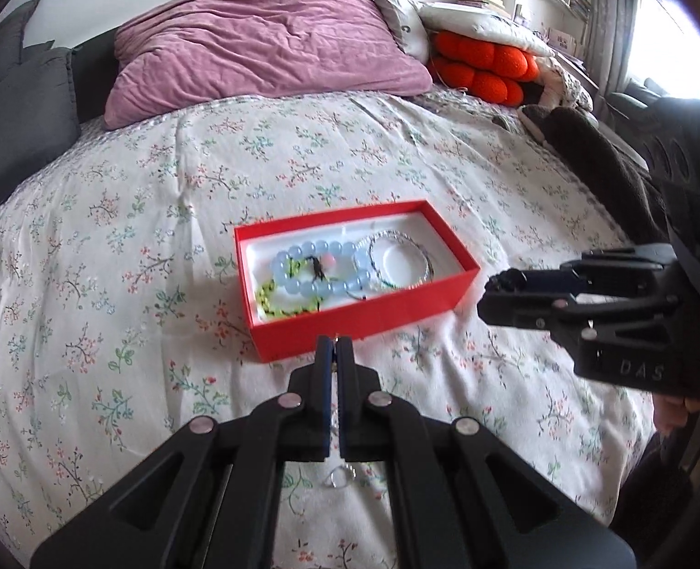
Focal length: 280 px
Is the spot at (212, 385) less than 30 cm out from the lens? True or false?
True.

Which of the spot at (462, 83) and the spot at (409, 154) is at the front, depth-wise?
The spot at (409, 154).

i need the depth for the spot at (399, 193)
About 33.5 cm.

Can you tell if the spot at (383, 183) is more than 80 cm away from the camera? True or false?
False.

